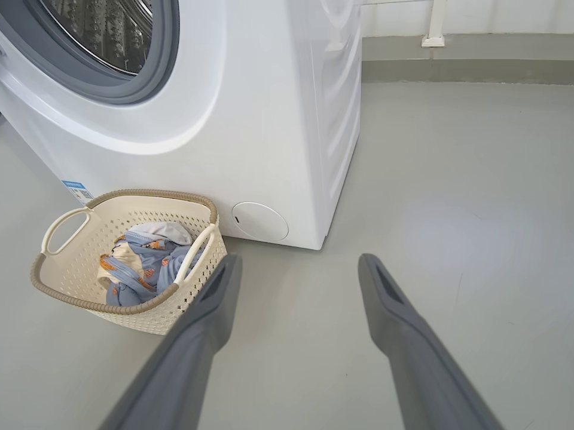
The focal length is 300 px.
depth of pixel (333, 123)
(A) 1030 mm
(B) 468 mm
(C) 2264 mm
B
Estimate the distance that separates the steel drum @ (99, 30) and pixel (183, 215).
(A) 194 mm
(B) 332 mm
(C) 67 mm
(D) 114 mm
B
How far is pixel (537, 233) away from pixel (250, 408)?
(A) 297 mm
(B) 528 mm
B
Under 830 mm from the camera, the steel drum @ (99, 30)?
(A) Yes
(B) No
A
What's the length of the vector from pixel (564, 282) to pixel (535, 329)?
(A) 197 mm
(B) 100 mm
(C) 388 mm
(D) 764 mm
B
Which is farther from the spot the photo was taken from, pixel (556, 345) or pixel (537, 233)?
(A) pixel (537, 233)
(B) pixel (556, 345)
A
